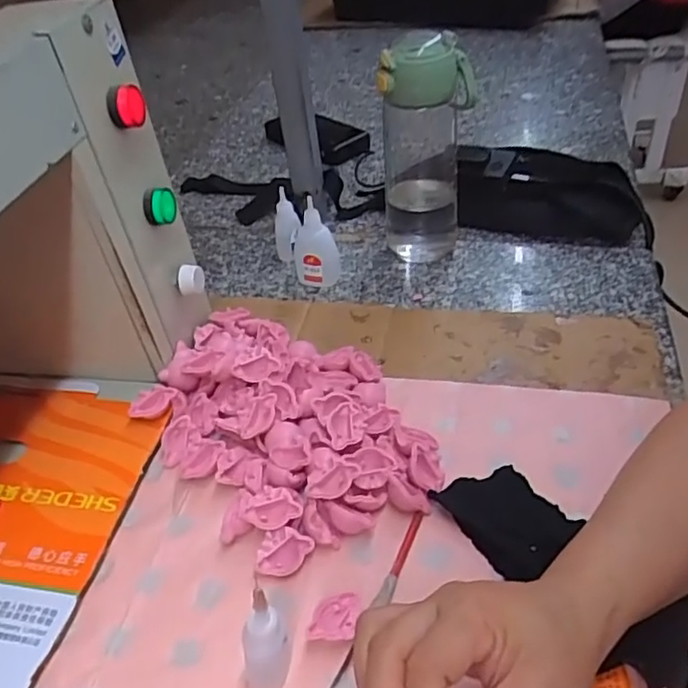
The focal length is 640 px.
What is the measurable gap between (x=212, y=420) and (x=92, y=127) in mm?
222

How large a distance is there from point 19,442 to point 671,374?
1.676ft

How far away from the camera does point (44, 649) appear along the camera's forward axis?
0.367 m

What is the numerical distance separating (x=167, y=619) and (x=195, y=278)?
260 mm

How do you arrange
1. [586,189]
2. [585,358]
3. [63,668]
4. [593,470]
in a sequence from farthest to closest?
1. [586,189]
2. [585,358]
3. [593,470]
4. [63,668]

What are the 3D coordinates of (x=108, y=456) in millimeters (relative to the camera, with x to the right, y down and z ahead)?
(-174, 83, 470)

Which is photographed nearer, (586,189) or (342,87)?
(586,189)

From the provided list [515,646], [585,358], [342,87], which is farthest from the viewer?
[342,87]

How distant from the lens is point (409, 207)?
64.1 centimetres

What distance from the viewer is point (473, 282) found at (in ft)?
2.005

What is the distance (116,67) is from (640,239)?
0.503m

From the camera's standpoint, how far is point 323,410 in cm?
46.9

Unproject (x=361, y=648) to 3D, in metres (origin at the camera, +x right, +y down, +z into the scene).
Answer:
(0.008, 0.141, 0.293)

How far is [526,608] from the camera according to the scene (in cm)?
28.9

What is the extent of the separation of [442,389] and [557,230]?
25.7 centimetres

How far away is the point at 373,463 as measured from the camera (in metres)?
0.434

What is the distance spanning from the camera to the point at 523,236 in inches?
26.12

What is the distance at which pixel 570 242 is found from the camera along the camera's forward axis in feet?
2.102

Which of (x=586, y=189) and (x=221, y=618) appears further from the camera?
(x=586, y=189)

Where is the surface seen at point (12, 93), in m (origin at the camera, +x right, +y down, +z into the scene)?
(-0.185, -0.140, 0.355)

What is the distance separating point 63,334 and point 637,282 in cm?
50.2

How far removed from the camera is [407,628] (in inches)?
11.10

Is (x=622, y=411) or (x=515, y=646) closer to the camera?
(x=515, y=646)
